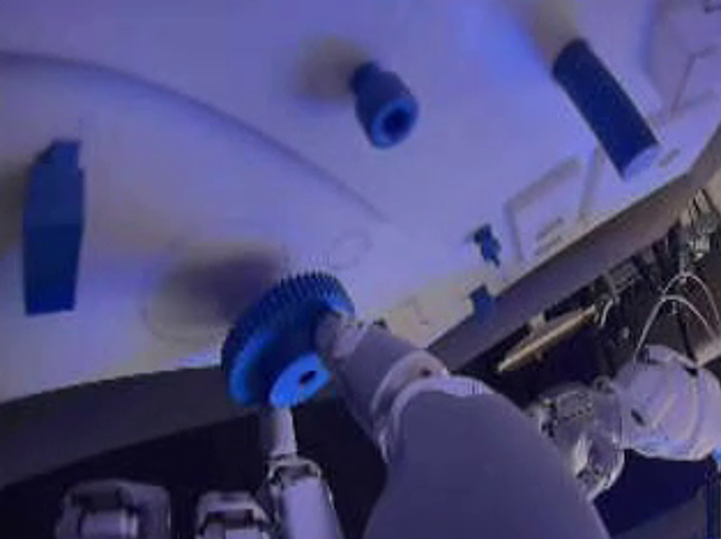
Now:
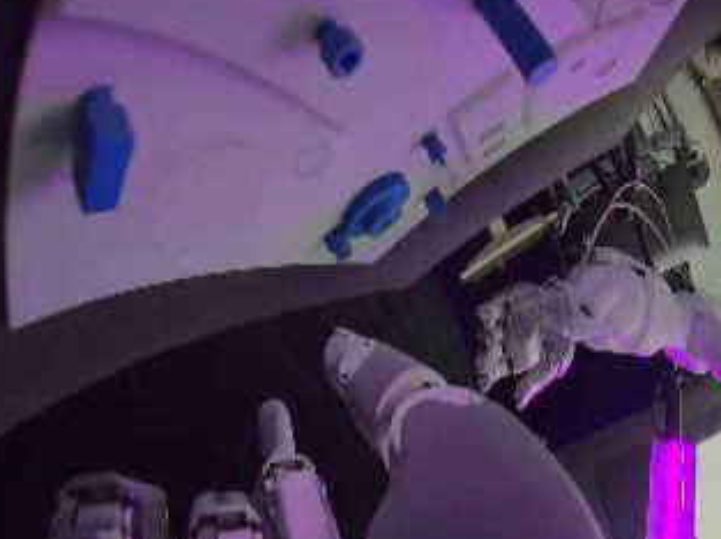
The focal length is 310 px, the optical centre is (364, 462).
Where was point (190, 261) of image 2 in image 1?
[199, 355]
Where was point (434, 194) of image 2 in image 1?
[481, 291]
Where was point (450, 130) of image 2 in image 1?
[507, 225]
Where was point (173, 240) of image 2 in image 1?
[177, 333]
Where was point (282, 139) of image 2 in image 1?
[307, 224]
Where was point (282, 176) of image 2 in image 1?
[309, 268]
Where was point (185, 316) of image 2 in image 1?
[202, 404]
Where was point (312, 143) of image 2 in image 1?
[345, 232]
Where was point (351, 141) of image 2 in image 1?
[393, 232]
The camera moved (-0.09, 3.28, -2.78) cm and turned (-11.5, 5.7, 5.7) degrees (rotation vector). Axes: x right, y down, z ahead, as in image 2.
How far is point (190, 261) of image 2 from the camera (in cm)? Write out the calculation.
In image 1: (199, 355)
Lens distortion: too large to triangulate
Depth by eye ≈ 15.1 cm
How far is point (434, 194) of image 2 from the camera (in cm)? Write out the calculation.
In image 1: (481, 291)
Lens distortion: too large to triangulate
Depth by eye ≈ 26.9 cm
